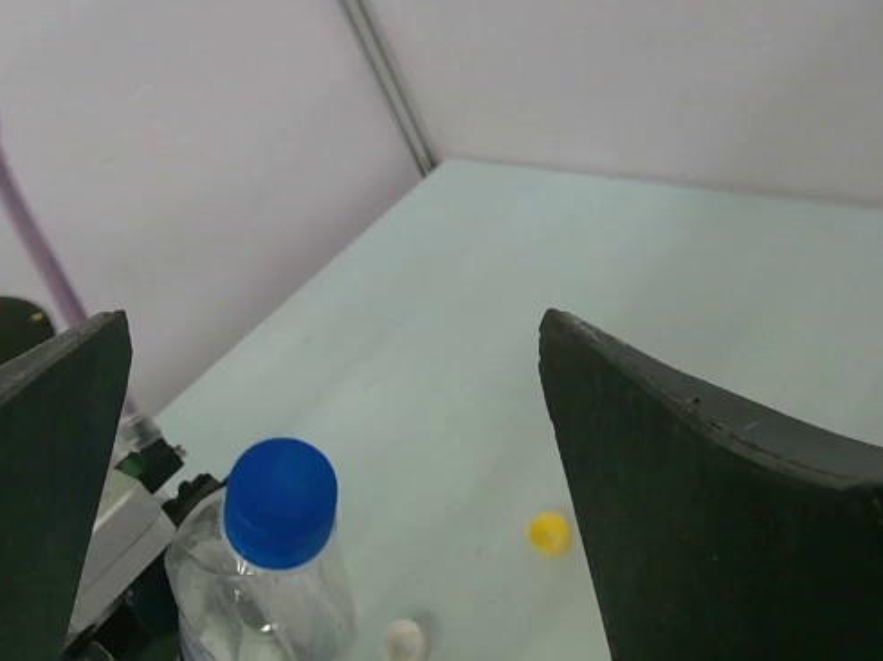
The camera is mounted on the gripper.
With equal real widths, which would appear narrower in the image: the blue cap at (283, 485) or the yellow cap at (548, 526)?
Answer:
The yellow cap
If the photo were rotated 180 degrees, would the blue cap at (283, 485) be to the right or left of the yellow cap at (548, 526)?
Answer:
Right
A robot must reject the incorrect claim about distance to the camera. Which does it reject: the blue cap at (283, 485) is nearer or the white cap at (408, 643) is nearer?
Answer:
The white cap is nearer
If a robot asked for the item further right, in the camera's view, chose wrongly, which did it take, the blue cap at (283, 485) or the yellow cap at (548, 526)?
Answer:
The blue cap
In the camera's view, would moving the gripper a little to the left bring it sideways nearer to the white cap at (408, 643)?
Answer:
No
